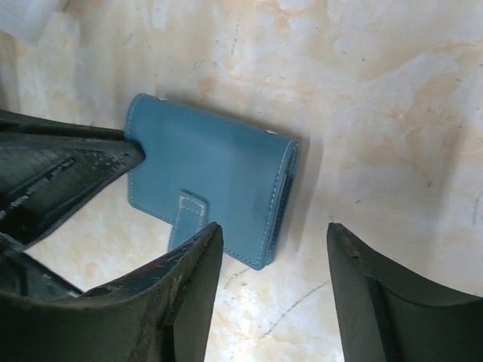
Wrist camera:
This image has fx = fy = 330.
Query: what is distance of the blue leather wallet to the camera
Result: 17.9 centimetres, roughly.
